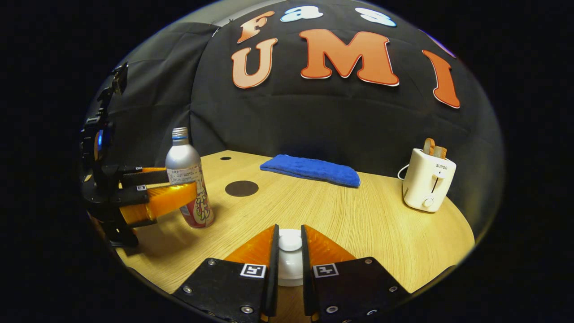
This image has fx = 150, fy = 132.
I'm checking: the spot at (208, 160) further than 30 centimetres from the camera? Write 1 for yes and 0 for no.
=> 1
